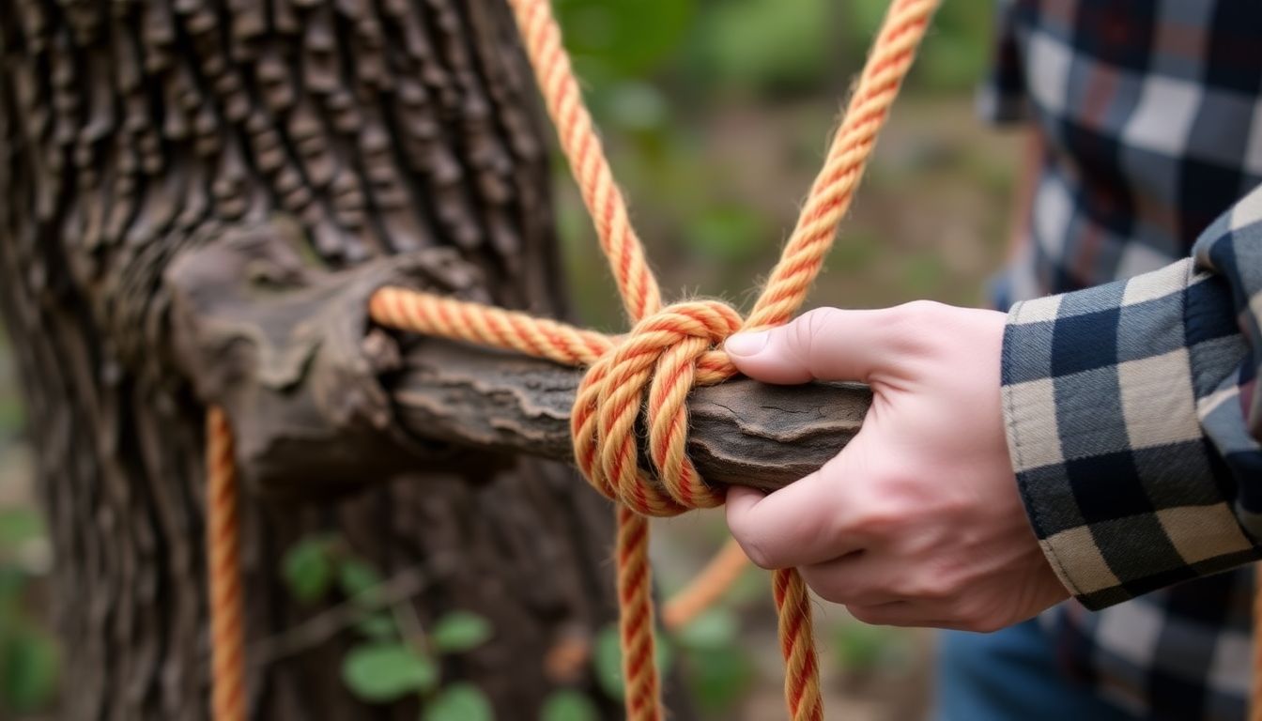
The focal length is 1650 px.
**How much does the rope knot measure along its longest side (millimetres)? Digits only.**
63

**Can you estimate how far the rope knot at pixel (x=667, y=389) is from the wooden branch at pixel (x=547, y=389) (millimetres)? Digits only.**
65

